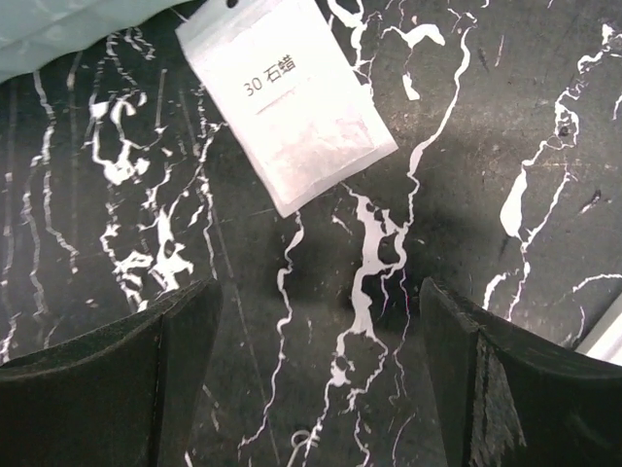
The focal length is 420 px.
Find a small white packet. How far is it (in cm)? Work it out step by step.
Position in the image: (262, 53)
Edge pixels: (226, 121), (341, 52)
Span in the image = sqrt((341 - 226)^2 + (121 - 52)^2) = 134 px
True span: about 5.8 cm
Depth = focal length * true span / span in the image = 420 * 5.8 / 134 = 18.2 cm
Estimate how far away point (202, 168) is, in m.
0.195
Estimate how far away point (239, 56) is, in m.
0.178
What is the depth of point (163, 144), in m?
0.196
